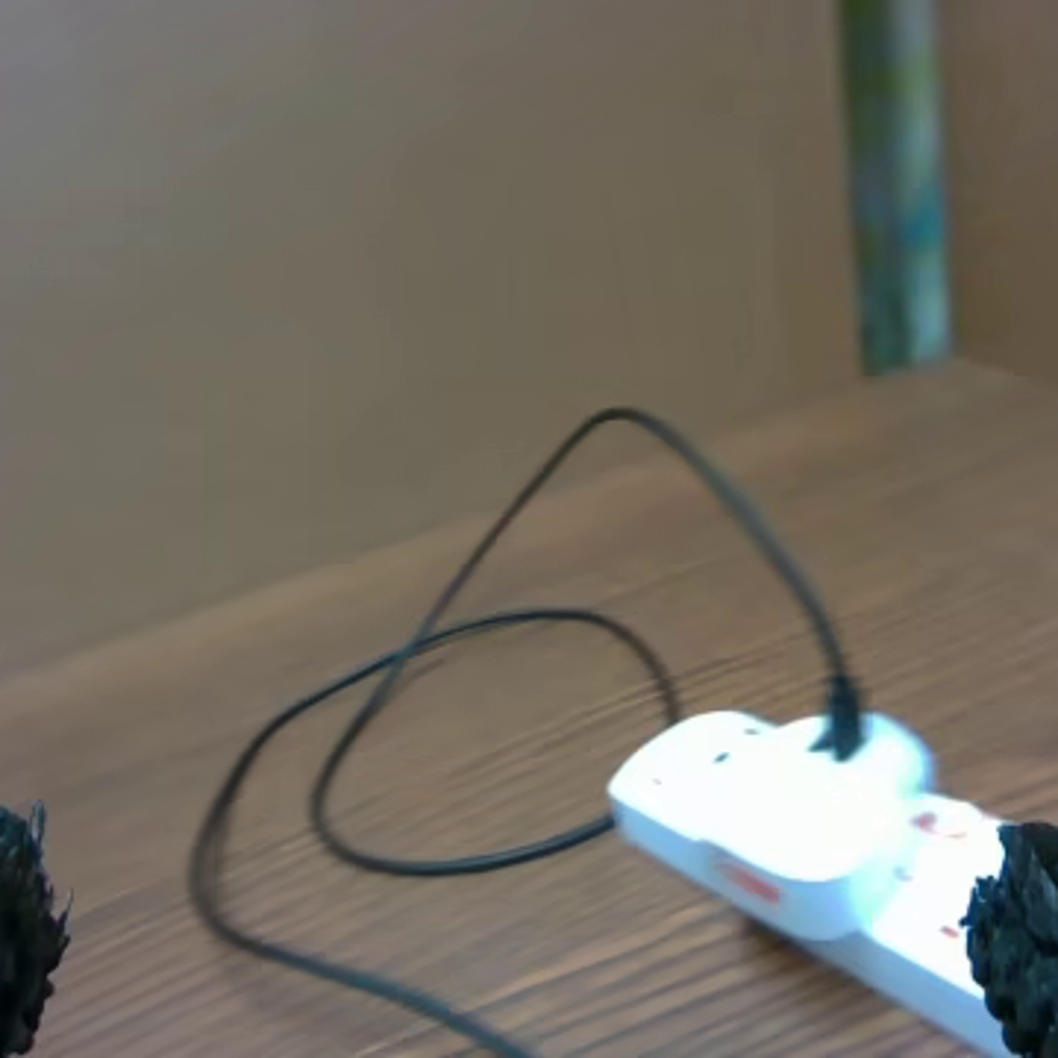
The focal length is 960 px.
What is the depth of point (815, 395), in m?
0.717
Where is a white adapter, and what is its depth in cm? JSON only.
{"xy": [800, 833], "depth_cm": 27.6}
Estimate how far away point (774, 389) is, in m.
0.703
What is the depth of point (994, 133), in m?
0.635
